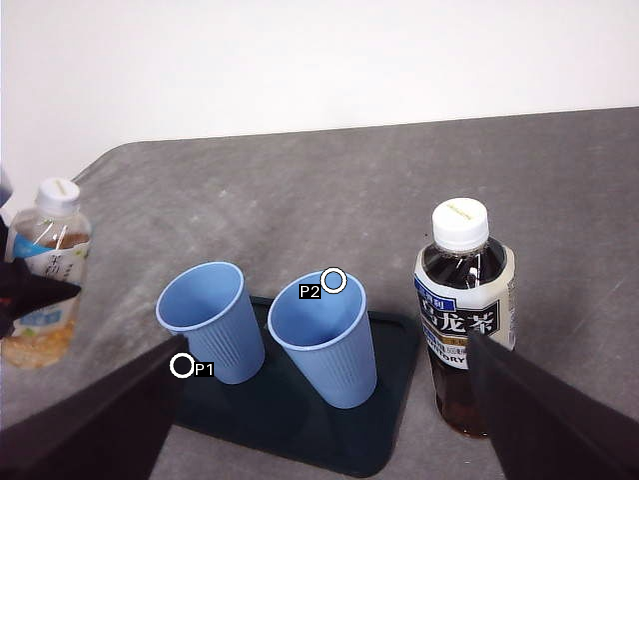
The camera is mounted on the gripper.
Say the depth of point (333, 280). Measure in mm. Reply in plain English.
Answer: Maybe 392 millimeters.
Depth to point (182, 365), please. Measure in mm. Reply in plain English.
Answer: The depth is 117 millimeters.
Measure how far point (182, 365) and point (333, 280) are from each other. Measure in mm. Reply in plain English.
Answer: Roughly 278 millimeters in a straight line.
